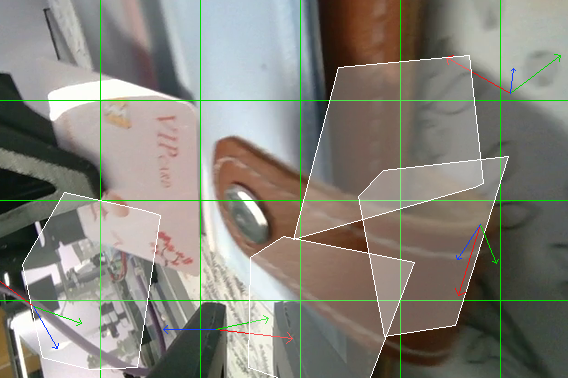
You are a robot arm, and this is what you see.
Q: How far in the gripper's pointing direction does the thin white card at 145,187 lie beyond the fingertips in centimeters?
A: 5.1 centimetres or so.
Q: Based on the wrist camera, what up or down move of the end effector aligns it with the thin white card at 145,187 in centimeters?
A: Nudge it 1.1 centimetres up.
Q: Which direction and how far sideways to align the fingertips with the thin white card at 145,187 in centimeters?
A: 3.9 centimetres to the left to line up with the thin white card at 145,187.
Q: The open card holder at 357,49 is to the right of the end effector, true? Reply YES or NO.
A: YES
